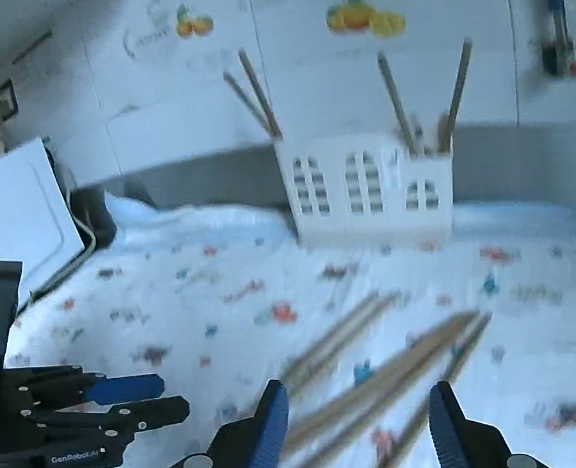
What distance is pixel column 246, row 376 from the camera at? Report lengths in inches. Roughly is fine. Estimated at 13 inches.
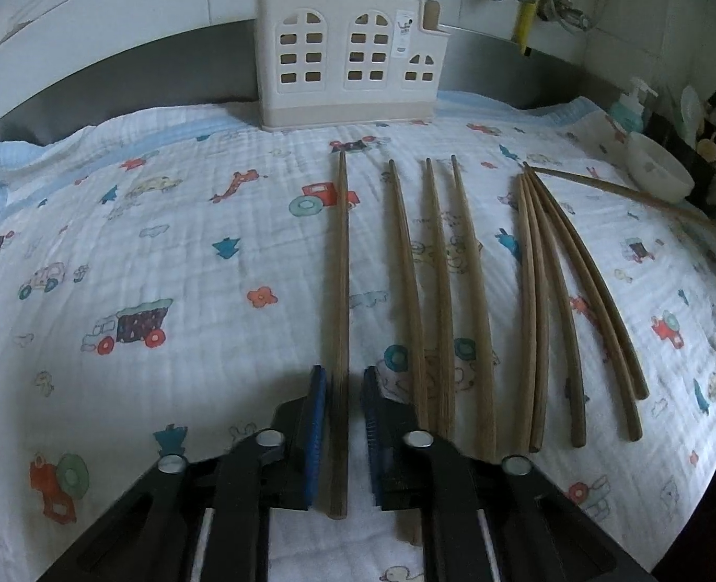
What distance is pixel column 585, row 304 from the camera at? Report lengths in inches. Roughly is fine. Estimated at 6 inches.
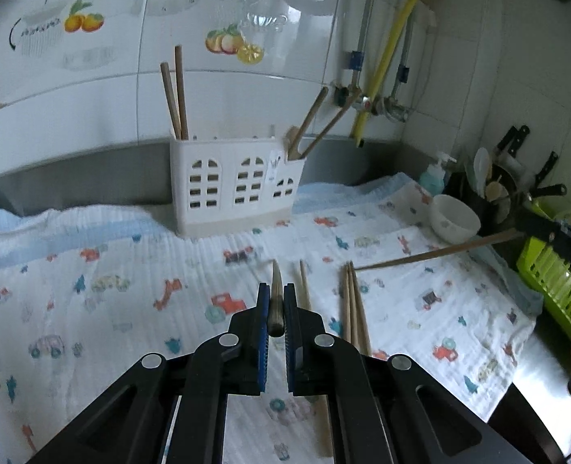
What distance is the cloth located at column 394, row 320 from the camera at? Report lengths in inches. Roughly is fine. Estimated at 11 inches.
